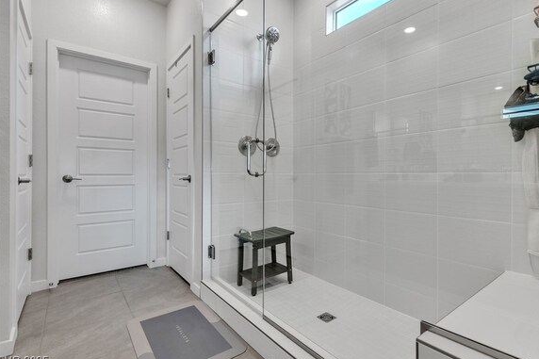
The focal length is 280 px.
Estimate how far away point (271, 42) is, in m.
2.229
